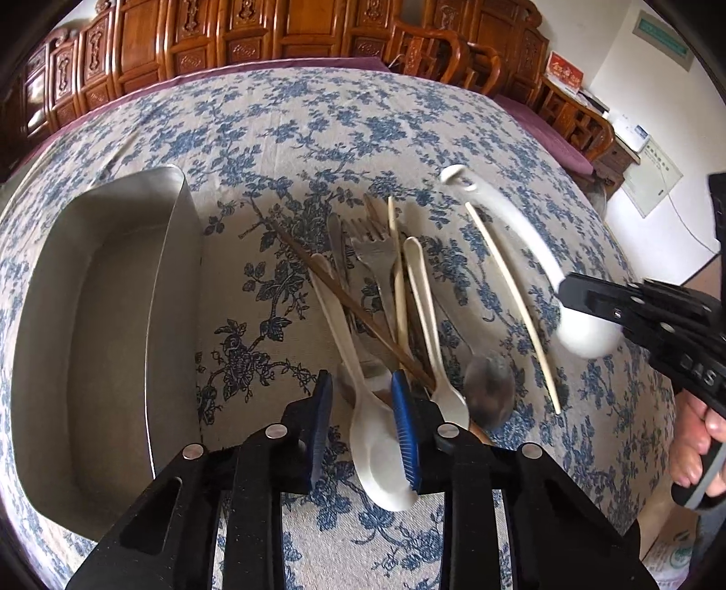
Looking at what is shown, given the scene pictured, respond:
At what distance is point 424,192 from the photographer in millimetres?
231

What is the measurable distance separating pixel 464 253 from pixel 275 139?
215mm

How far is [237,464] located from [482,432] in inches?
5.37

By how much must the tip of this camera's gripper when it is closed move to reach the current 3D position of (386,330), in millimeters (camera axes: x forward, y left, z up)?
(34, -14, 22)

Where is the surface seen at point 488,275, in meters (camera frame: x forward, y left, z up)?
(0.200, -0.097, 0.026)

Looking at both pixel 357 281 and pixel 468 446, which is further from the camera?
pixel 357 281

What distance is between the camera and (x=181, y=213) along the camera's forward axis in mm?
122

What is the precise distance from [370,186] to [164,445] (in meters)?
0.227

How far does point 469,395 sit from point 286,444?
0.372 ft

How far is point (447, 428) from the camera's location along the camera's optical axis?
7.7cm

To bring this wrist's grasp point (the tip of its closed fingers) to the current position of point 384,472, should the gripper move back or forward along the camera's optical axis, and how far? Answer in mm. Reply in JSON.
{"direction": "back", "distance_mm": 19}

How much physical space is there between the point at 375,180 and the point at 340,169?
33 millimetres

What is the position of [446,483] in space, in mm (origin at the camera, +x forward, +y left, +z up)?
(61, -22, -46)

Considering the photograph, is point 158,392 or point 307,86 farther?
point 307,86

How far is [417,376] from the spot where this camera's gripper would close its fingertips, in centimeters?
3.3

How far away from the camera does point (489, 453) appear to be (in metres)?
0.069

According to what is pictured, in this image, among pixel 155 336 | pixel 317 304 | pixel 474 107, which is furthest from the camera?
pixel 474 107

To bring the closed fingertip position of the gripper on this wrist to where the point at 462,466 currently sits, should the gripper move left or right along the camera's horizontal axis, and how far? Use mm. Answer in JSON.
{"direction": "right", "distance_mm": 27}

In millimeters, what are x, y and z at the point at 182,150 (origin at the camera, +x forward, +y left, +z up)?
(214, 190, 167)

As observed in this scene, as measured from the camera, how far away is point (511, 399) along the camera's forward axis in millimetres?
155

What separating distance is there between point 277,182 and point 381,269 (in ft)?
0.392

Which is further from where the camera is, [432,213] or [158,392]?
[432,213]

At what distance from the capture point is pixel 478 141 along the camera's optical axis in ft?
1.033

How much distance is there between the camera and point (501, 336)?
17.8 centimetres

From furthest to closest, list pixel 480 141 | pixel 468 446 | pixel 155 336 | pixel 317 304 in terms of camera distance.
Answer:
pixel 480 141
pixel 317 304
pixel 155 336
pixel 468 446

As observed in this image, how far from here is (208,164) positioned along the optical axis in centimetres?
20.7

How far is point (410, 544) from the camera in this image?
4.31 inches
